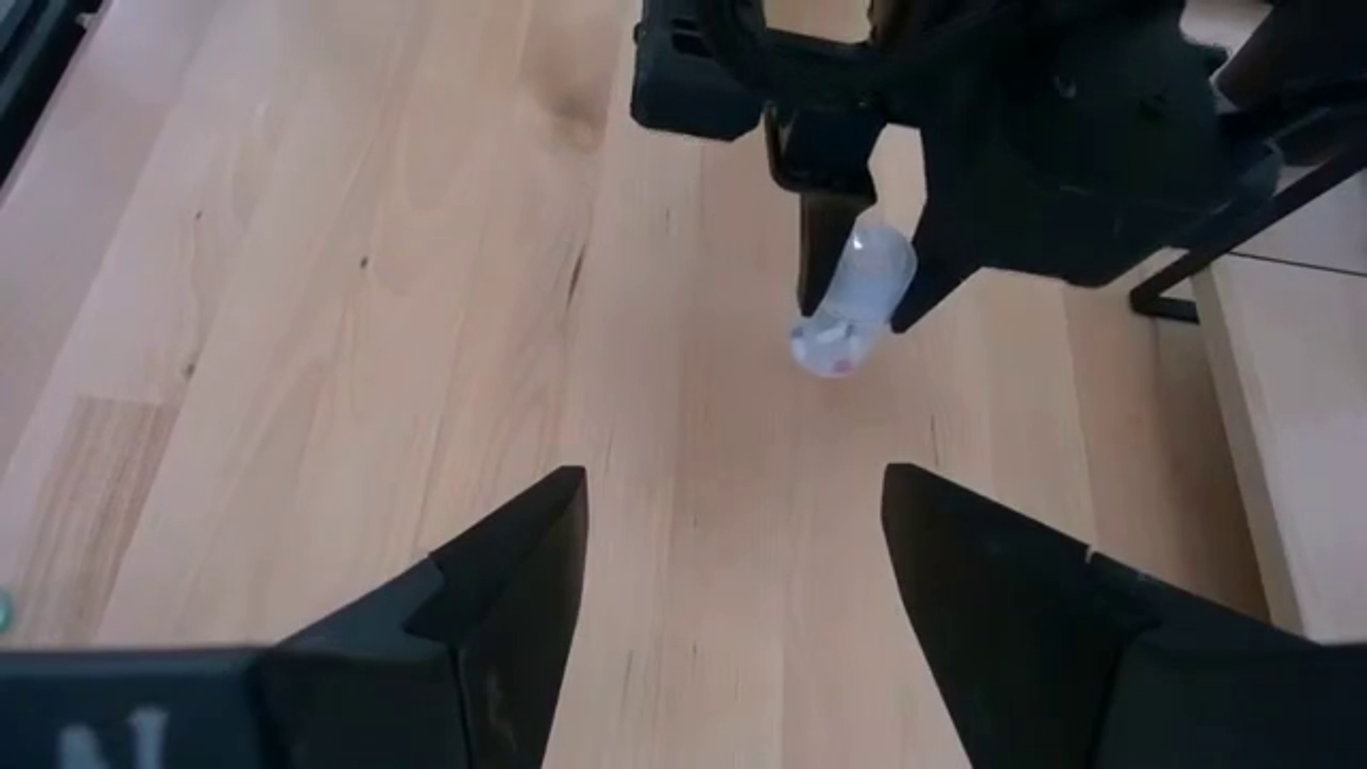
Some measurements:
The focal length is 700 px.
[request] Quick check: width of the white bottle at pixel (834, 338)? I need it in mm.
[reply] 25 millimeters
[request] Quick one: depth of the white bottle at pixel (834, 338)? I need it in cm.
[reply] 26.2 centimeters
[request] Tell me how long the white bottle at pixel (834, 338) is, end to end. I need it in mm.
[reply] 63 millimeters
